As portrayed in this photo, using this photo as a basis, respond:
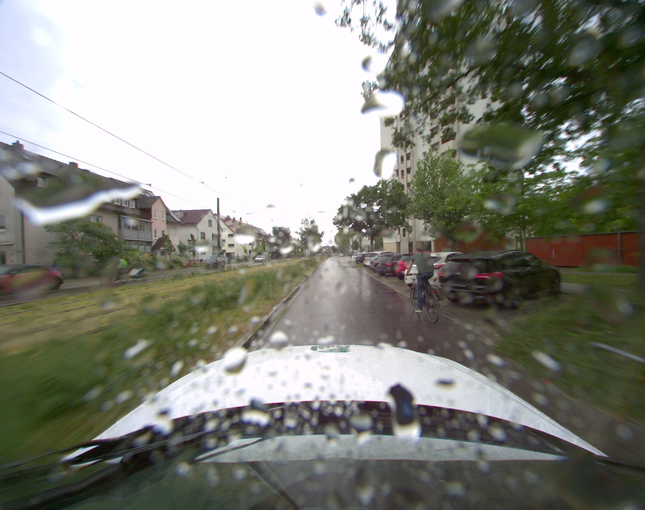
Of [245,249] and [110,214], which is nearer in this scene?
[110,214]

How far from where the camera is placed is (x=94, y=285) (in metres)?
15.5

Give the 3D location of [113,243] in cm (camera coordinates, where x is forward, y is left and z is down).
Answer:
(2303, 2037, -91)

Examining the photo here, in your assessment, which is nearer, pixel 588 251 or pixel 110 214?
pixel 588 251

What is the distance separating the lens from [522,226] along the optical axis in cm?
1386

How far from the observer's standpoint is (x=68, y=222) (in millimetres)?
20583

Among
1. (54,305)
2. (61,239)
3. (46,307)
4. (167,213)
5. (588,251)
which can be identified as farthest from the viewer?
(167,213)

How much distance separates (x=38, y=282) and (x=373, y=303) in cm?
1723

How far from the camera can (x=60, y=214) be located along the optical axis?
71.9 ft

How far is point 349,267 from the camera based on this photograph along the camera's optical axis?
91.2ft

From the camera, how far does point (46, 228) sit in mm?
20807

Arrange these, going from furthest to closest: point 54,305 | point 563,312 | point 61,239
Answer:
point 61,239, point 54,305, point 563,312

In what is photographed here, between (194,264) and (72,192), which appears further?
(194,264)

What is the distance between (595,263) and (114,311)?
2540 centimetres

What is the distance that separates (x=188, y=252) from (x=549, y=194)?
49191 millimetres

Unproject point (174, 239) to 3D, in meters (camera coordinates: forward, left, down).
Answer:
(37.81, 23.90, -2.17)

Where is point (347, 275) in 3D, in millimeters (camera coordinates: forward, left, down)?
(16422, -1372, 1450)

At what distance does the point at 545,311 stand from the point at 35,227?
32.3 meters

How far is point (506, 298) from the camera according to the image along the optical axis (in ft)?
19.3

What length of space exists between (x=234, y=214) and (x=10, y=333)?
66407 millimetres

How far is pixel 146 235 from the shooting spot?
31.2m

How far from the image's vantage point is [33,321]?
19.9 ft

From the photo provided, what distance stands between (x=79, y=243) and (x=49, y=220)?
4.59m
